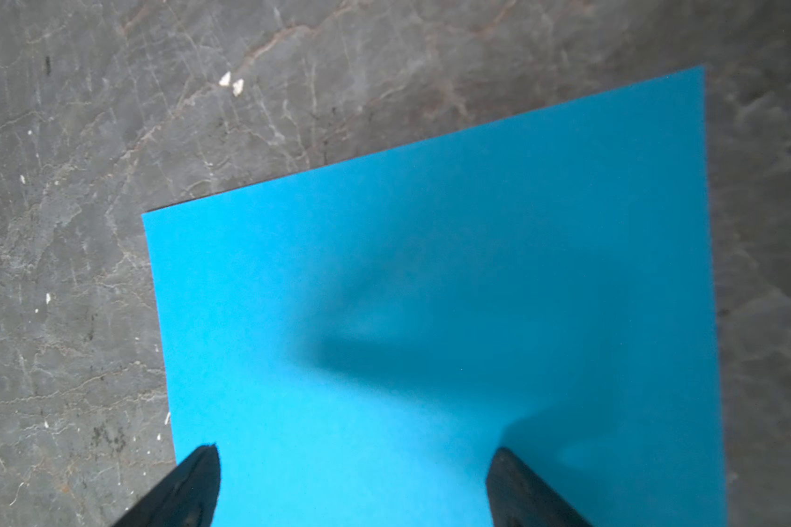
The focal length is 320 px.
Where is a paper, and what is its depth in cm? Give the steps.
Position in the image: (410, 291)
Edges: (162, 344), (714, 314)
Span in the image = sqrt((714 - 162)^2 + (344 - 314)^2) = 553 px
Physical span ≈ 19.4 cm
Depth = focal length * physical span / span in the image = 320 * 19.4 / 553 = 11.2 cm
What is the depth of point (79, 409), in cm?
18.4
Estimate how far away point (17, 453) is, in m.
0.220
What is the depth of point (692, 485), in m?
0.079
